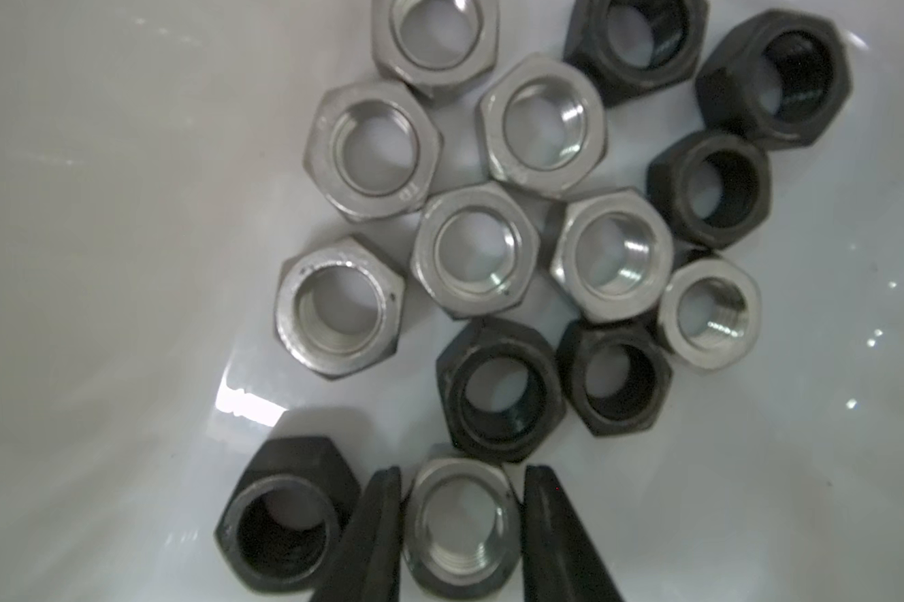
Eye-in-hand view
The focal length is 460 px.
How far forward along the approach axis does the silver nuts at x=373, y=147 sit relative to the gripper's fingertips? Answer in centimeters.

roughly 3.4 cm

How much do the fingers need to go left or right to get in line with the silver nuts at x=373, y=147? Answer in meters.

0.019 m left

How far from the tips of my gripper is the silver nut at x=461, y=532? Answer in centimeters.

roughly 1.2 cm

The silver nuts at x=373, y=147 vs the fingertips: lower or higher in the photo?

higher

